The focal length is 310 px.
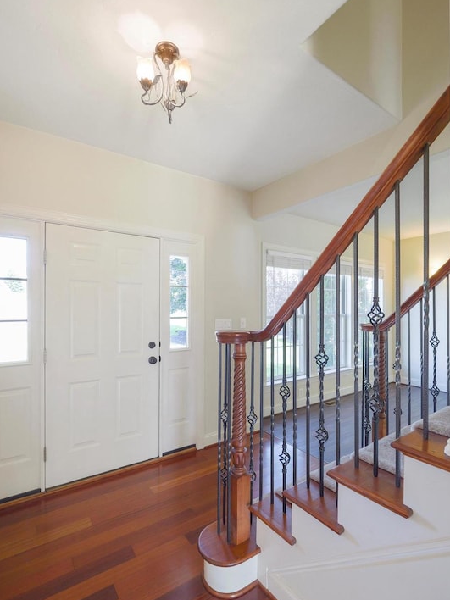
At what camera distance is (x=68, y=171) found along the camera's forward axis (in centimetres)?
238

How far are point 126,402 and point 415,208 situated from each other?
4048 mm

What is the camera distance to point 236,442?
1551 mm

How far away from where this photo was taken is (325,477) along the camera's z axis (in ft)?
4.62

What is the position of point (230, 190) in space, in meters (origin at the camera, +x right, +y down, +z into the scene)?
(0.06, -1.17, 3.33)

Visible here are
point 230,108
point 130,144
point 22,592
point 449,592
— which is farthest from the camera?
point 130,144

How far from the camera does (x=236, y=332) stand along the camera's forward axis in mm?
1510

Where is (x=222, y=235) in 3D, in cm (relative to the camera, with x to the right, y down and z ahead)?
(-3, -68, 327)

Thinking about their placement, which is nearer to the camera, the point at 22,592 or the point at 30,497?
the point at 22,592

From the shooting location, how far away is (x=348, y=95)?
6.50 feet

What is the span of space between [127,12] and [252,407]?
1.92 m

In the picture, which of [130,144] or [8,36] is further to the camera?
[130,144]

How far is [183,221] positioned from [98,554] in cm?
257

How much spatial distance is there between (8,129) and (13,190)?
42cm

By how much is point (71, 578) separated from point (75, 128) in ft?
9.16

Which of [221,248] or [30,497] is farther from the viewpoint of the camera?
[221,248]

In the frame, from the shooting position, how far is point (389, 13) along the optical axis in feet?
7.70

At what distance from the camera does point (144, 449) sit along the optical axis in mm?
2673

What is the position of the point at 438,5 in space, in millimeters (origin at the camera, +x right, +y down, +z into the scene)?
(1617, -2233, 2459)

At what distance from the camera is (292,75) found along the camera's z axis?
1.79 meters

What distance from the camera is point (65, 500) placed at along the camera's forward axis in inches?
84.7

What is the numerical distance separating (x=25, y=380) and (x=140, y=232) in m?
1.47

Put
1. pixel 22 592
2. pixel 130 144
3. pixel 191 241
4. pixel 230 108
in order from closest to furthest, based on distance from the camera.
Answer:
pixel 22 592, pixel 230 108, pixel 130 144, pixel 191 241
